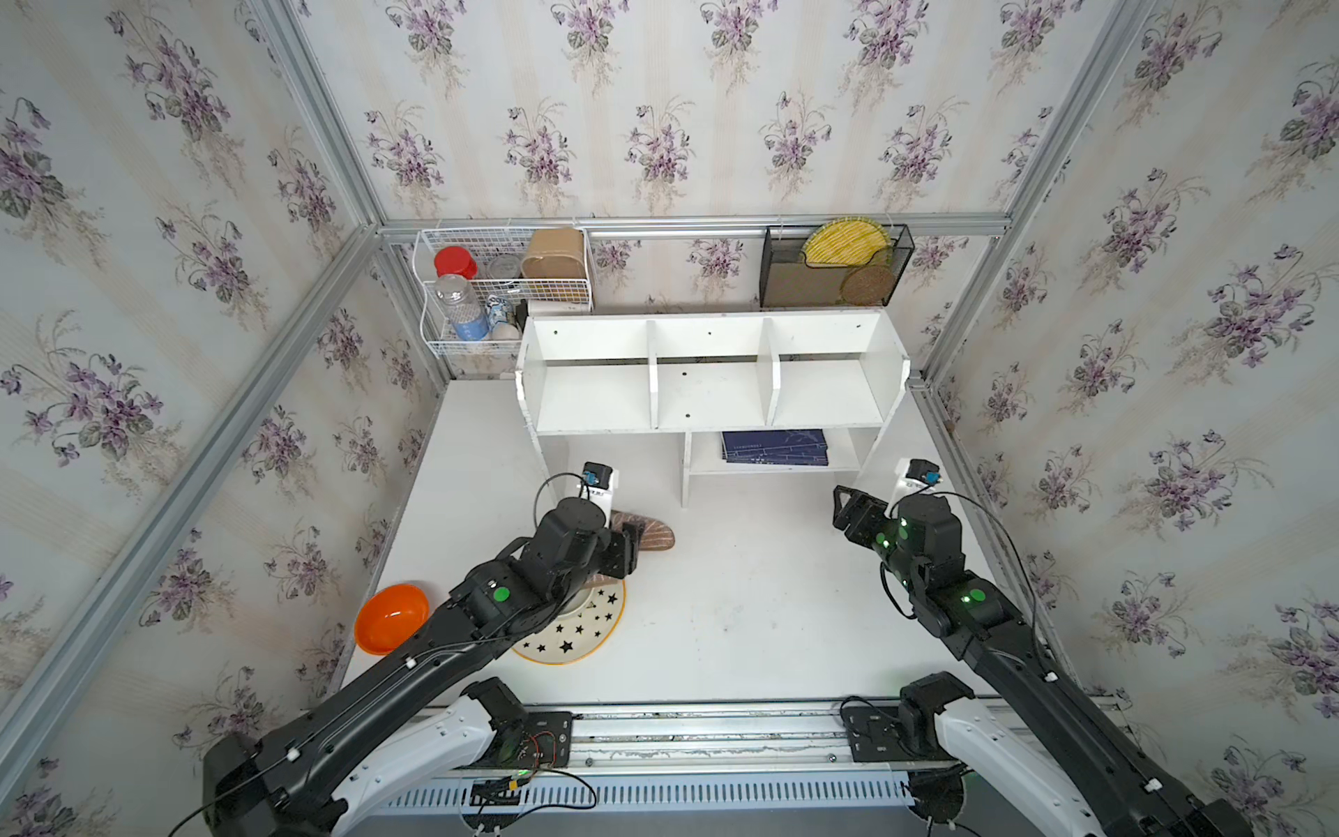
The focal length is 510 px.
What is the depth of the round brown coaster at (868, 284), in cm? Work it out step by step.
Real size ≈ 10.3 cm
Edge pixels: (841, 284), (894, 284)
Size in pixels = 894 - 841 = 53 px
Depth = focal length · real size / size in pixels = 510 · 10.3 / 53 = 99.1 cm
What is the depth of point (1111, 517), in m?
0.810
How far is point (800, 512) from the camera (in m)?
0.995
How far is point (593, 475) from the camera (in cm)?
64.0
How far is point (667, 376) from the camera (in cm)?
88.4
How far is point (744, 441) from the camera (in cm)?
91.6
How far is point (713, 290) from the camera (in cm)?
111.3
